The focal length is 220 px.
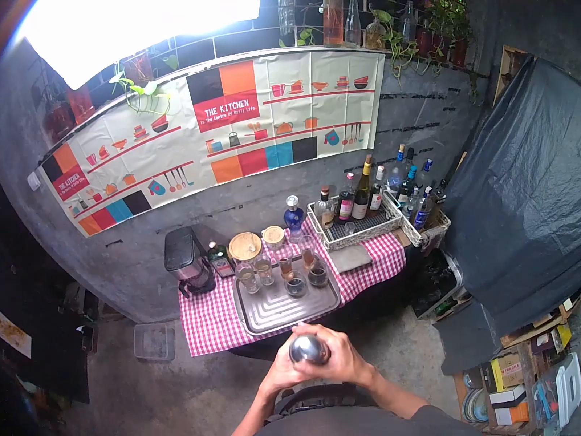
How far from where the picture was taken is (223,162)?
0.81 m

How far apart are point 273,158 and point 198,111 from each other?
34.8 cm

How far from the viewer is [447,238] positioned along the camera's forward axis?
106.5 cm

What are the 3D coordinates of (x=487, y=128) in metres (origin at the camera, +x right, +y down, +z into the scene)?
(0.938, -0.444, 0.698)

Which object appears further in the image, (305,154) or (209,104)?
(305,154)

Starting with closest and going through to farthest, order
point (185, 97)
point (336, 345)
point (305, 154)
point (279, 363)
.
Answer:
point (336, 345), point (279, 363), point (185, 97), point (305, 154)

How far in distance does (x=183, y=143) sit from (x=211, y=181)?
0.20 metres

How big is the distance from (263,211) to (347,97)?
2.032ft

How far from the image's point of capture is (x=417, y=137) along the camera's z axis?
1.00m

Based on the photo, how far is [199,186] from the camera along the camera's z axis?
2.755 feet

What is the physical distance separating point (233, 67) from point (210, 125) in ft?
0.69

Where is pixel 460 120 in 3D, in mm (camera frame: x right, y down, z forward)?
(1012, -605, 973)

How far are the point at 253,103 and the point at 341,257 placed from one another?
2.353ft

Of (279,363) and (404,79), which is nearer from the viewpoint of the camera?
(279,363)

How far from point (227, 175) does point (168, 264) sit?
0.43 m

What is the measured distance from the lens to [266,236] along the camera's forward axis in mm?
1033

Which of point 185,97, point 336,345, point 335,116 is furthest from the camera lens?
point 335,116

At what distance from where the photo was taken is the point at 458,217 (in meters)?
0.95

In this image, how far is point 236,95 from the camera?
0.64 meters

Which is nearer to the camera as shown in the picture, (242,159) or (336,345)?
(336,345)

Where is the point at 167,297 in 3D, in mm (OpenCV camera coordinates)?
(-838, 523, 1270)

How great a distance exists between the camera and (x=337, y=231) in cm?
104.7

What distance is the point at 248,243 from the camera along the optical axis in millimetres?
1013
